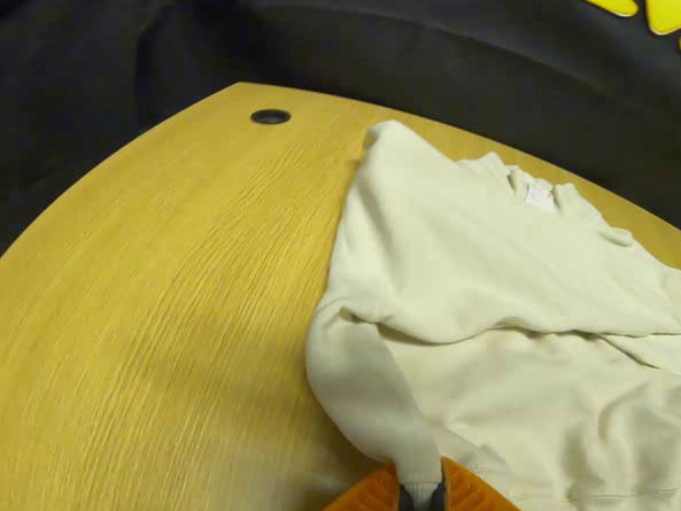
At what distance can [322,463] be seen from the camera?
15.1cm

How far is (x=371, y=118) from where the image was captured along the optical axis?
0.476 metres

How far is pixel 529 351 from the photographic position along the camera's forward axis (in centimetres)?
20.0

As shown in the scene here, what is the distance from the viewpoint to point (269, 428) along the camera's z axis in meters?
0.162

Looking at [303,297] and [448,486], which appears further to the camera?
[303,297]

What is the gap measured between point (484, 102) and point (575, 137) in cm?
15.5

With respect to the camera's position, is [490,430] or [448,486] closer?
[448,486]

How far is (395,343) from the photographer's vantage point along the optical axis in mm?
200

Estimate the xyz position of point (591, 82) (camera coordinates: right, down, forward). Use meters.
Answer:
(0.329, -0.309, 0.385)

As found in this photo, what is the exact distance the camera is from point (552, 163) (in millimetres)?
505

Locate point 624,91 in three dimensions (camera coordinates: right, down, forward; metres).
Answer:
(0.381, -0.304, 0.371)

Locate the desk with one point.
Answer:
(133, 330)

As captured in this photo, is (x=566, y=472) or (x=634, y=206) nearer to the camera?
(x=566, y=472)

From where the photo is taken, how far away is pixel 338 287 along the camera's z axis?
22.3 centimetres

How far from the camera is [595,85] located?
0.386m

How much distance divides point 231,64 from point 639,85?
24.80 inches

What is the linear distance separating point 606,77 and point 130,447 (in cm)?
66.6

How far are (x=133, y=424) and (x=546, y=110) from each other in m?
0.608
